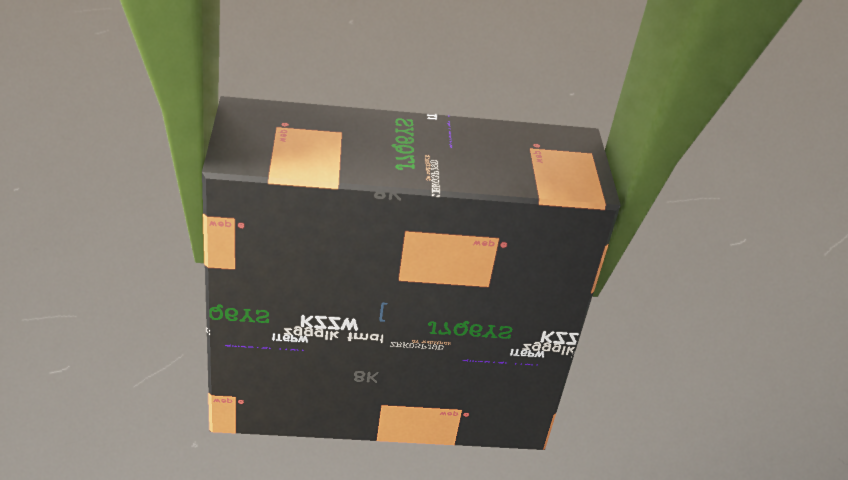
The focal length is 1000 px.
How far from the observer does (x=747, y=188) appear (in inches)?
22.92

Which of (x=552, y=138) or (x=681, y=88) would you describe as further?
(x=552, y=138)

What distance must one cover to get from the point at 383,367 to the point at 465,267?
0.034m

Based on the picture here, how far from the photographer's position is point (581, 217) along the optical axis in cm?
19.3

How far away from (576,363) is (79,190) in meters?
0.339

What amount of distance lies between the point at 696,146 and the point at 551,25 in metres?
0.179

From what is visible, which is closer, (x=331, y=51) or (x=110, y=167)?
(x=110, y=167)

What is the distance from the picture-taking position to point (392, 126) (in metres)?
0.204

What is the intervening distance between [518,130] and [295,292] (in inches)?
2.25

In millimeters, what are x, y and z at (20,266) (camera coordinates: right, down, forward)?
(-235, 15, 580)

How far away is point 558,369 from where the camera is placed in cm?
22.0

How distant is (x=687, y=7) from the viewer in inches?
6.69

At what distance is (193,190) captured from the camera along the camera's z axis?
0.627 feet

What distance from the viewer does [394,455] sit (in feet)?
1.500

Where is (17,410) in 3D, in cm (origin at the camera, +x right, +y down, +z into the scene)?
(-20.2, 8.5, 49.6)

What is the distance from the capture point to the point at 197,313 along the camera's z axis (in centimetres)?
53.9

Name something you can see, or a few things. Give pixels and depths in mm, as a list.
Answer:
- box [397,271]: 200 mm

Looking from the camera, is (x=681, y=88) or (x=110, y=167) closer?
(x=681, y=88)
